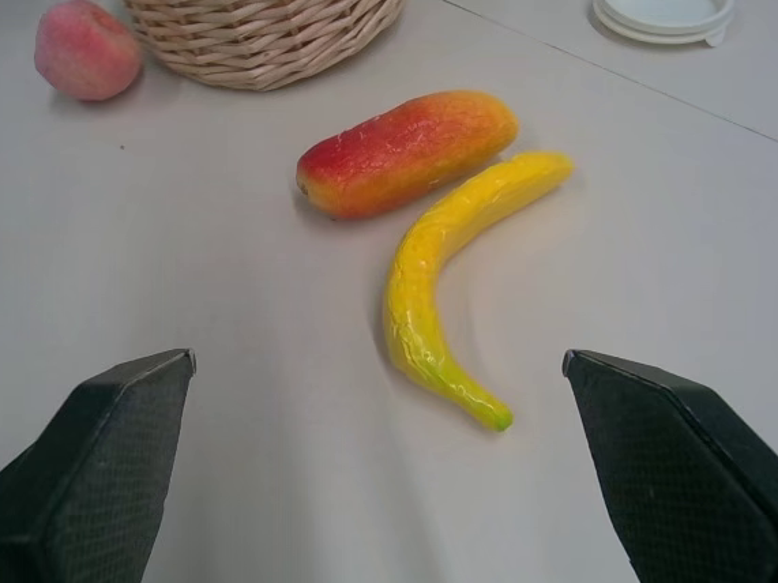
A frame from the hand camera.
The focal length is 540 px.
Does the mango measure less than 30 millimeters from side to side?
nope

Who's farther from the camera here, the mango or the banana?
the mango

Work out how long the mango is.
about 109 millimeters

